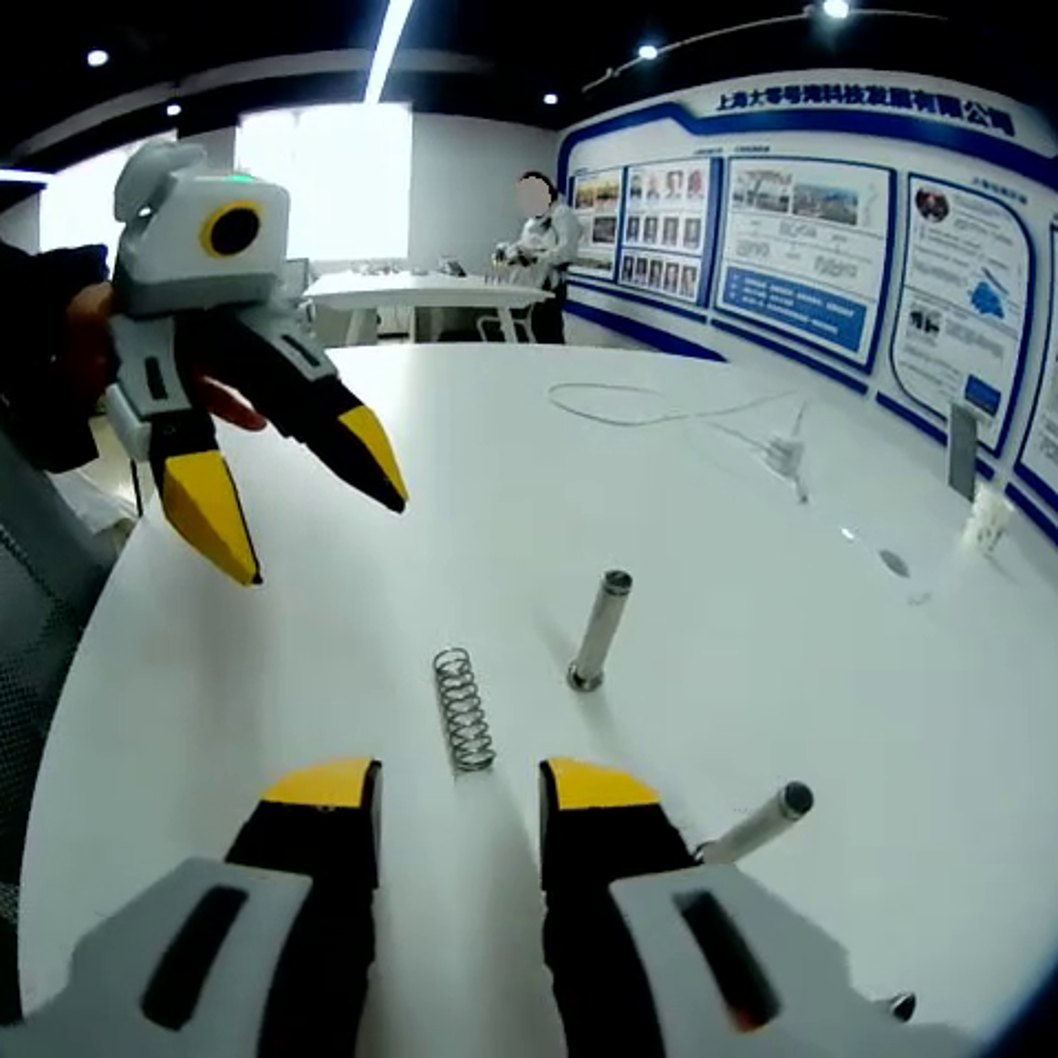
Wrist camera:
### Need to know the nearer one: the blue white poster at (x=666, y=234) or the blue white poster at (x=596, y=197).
the blue white poster at (x=666, y=234)

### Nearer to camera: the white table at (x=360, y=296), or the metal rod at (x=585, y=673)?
the metal rod

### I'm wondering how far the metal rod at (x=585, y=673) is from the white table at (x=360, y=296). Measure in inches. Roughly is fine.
82 in

